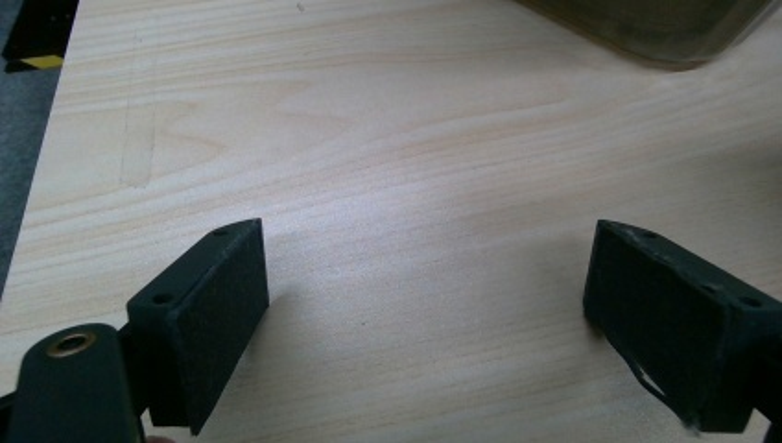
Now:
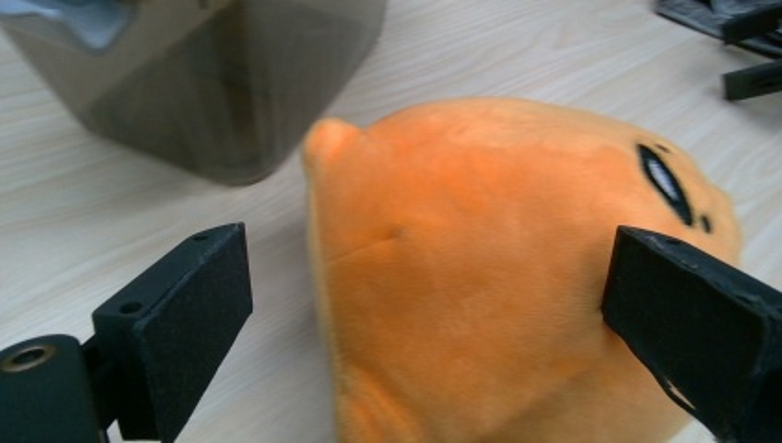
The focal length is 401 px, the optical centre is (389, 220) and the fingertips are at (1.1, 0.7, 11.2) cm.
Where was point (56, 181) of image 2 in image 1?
[410, 15]
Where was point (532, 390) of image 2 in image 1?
out of view
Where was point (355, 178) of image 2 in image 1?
out of view
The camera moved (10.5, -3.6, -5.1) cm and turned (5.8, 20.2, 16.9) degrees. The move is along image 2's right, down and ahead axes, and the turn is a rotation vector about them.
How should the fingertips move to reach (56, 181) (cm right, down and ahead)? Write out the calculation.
Same point in image 1: (410, 15)
Lens distortion: small
Corrected for the turn = (410, 15) rotated by (-5.8, -20.2, -16.9) degrees = (211, 75)
Shift in x = 211 - 56 = 155 px
Pixels from centre = 211 - 389 = -178 px
Depth = (focal length * move right - pixels from centre * move ahead) / shift = (401 * 10.5 - (-178) * (-5.1)) / 155 = (4210.5 - 907.8) / 155 = 3302.7 / 155 = 21.3 cm
Right of the camera: about -17.9 cm
Down from the camera: about -2.1 cm
Offset = (right, down, depth) - fingertips = (-17.9, -2.1, 21.3) - (1.1, 0.7, 11.2) = (-19.0, -2.8, 10.1) cm
Between the fingers? no
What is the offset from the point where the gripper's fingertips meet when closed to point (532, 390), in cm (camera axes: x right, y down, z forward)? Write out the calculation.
Same point in image 1: out of view, so can't triangulate
Depth by eye: about 10.2 cm
Right of the camera = (x - centre x) * depth / focal length = (532 - 389) * 10.2 / 401 = 3.6 cm
Down from the camera = (y - centre y) * depth / focal length = (390 - 220) * 10.2 / 401 = 4.3 cm
Offset = (right, down, depth) - fingertips = (3.6, 4.3, 10.2) - (1.1, 0.7, 11.2) = (2.5, 3.6, -1.0) cm
Between the fingers? no
